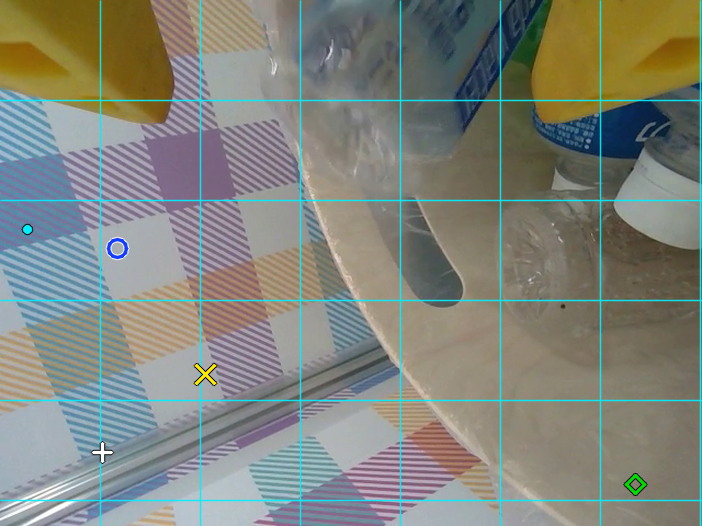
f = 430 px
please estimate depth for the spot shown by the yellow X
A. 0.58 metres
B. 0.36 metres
A
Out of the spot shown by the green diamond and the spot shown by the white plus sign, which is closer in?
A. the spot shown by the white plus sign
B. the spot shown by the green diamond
B
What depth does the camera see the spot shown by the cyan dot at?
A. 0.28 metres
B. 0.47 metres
B
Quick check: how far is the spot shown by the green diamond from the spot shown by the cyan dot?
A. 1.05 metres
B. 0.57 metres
B
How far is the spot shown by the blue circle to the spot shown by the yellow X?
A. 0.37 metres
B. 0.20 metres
B
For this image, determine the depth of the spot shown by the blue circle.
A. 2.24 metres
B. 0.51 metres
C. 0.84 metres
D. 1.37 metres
B
